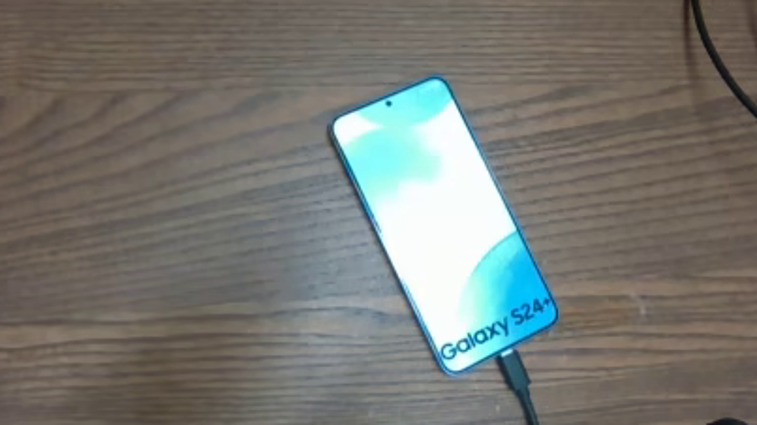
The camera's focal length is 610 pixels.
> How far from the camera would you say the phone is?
342 mm, roughly.
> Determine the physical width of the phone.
75 mm or so.
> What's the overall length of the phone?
around 157 mm
